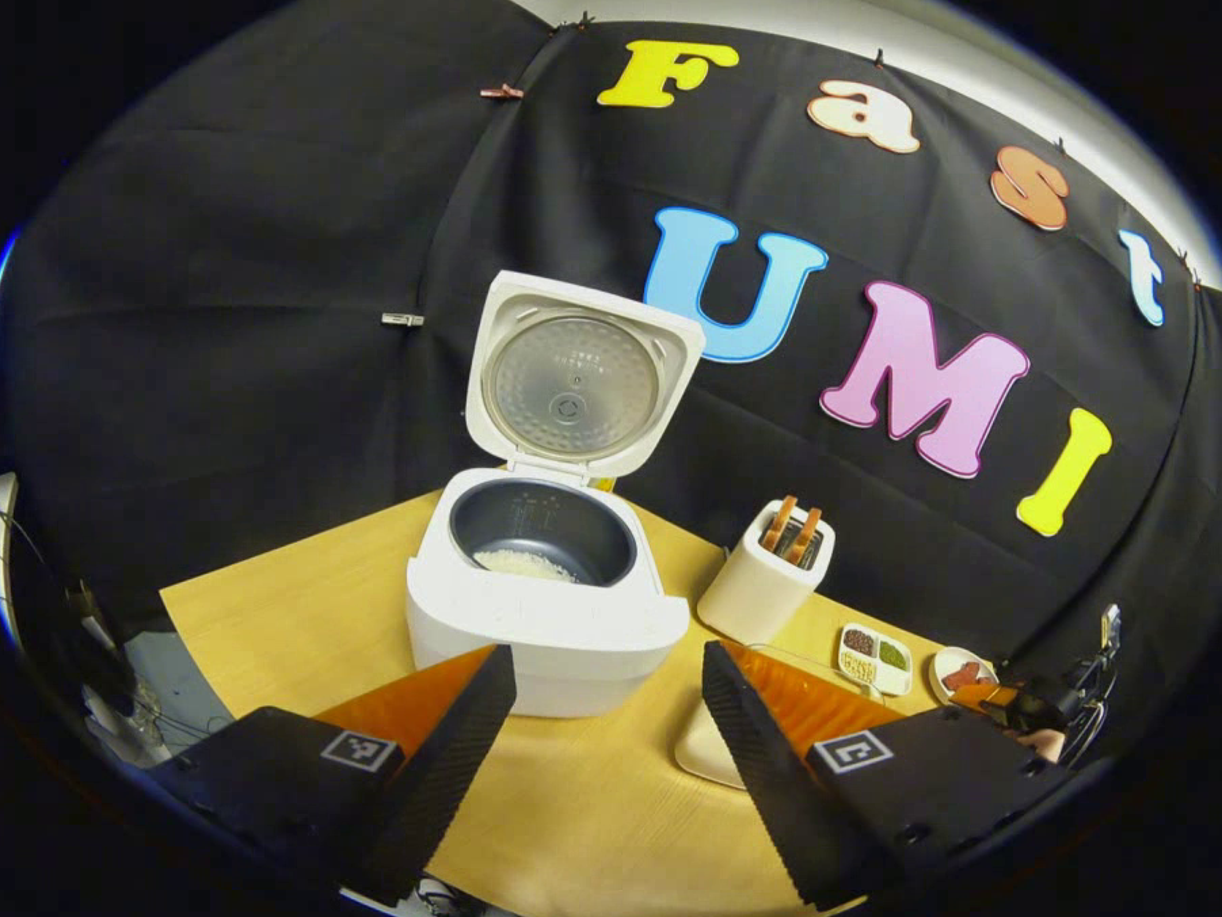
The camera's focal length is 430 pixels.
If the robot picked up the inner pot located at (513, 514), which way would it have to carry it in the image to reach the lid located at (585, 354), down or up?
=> up
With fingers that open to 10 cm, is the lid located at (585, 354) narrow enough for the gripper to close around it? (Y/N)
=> N
